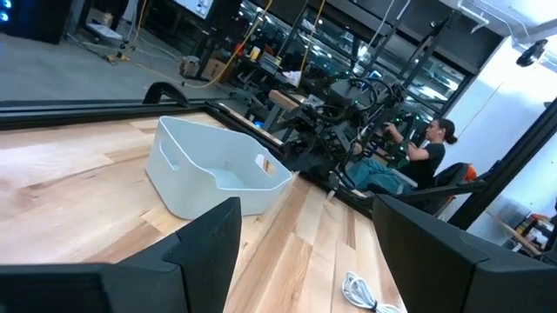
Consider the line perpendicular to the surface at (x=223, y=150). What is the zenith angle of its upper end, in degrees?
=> 83
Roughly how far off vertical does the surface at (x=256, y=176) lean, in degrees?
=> 10
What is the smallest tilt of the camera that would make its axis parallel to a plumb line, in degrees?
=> 73
